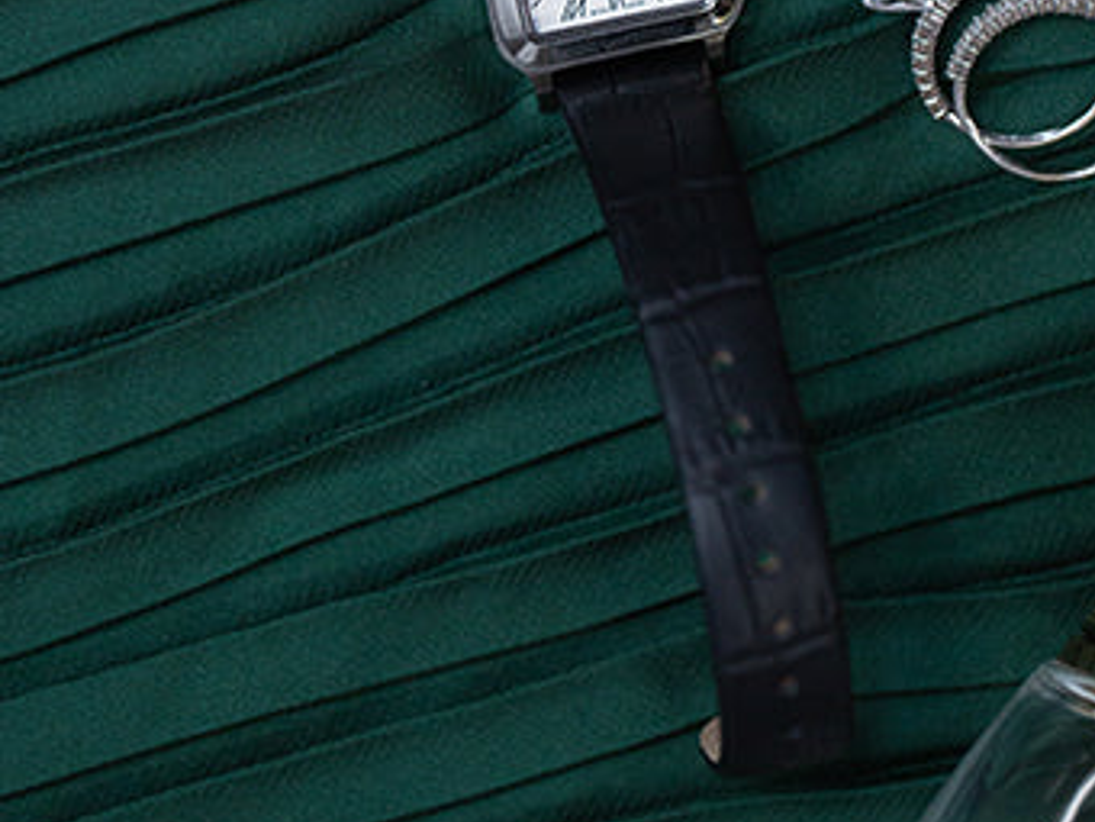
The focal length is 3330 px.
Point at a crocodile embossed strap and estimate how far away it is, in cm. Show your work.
Position in the image: (723, 398)
Opposite edges: (639, 56), (806, 765)
Size in pixels = √((806 − 639)² + (765 − 56)²) = 728 px
Real size ≈ 7.8 cm
Depth = focal length × real size ÷ size in pixels = 3330 × 7.8 ÷ 728 = 35.7 cm
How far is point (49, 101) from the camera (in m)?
0.368
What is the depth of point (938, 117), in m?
0.363
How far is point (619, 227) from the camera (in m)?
0.358
